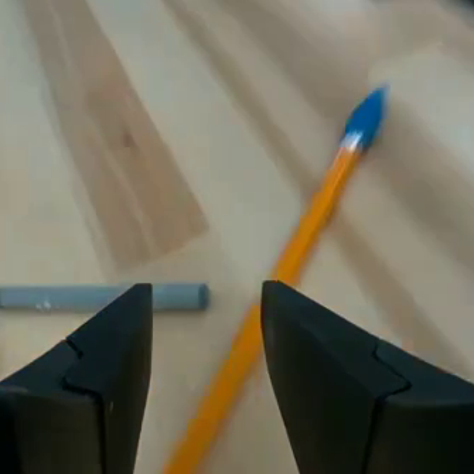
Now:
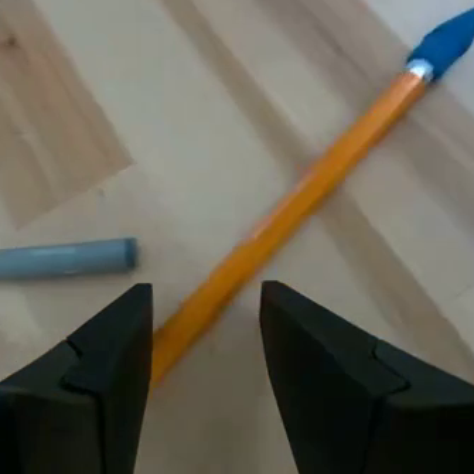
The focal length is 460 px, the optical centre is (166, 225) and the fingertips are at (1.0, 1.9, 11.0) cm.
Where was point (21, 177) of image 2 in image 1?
[127, 237]
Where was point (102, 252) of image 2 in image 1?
[181, 293]
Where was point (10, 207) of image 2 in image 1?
[116, 258]
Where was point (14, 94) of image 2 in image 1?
[128, 179]
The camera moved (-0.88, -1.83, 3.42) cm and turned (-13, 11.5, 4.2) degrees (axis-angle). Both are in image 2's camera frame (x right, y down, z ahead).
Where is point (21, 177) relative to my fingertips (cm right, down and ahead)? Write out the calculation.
Same point in image 1: (127, 237)
Lens distortion: small
Corrected for the turn = (127, 237) rotated by (13, -11.5, -4.2) degrees = (26, 136)
Parallax in y = 136 - 177 = -41 px
Pixels from centre = 136 - 225 = -89 px
Depth = (focal length × move down - pixels from centre × move ahead) / parallax = (460 × (-1.83) - (-89) × 3.42) / (-41) = (-841.8 - (-304.38)) / (-41) = -537.42 / (-41) = 13.1 cm
Right of the camera = (x - centre x) × depth / focal length = (21 - 166) × 13.1 / 460 = -4.1 cm
Down from the camera = (y - centre y) × depth / focal length = (177 - 225) × 13.1 / 460 = -1.4 cm
Offset = (right, down, depth) - fingertips = (-4.1, -1.4, 13.1) - (1.0, 1.9, 11.0) = (-5.1, -3.3, 2.1) cm
If I closed now, would that point be between the fingertips? no
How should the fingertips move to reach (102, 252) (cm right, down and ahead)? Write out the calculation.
Same point in image 1: (181, 293)
Lens distortion: small
Corrected for the turn = (181, 293) rotated by (13, -11.5, -4.2) degrees = (89, 190)
Parallax in y = 190 - 252 = -62 px
Pixels from centre = 190 - 225 = -35 px
Depth = (focal length × move down - pixels from centre × move ahead) / parallax = (460 × (-1.83) - (-35) × 3.42) / (-62) = (-841.8 - (-119.7)) / (-62) = -722.1 / (-62) = 11.6 cm
Right of the camera = (x - centre x) × depth / focal length = (102 - 166) × 11.6 / 460 = -1.6 cm
Down from the camera = (y - centre y) × depth / focal length = (252 - 225) × 11.6 / 460 = 0.7 cm
Offset = (right, down, depth) - fingertips = (-1.6, 0.7, 11.6) - (1.0, 1.9, 11.0) = (-2.6, -1.2, 0.6) cm
If I closed now, would that point be between the fingertips? maybe
